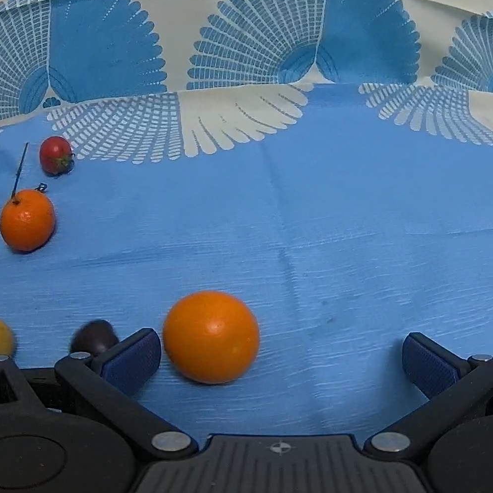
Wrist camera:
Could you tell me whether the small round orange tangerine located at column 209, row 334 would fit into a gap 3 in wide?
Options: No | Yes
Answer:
Yes
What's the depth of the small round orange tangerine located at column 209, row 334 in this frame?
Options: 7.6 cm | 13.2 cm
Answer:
13.2 cm
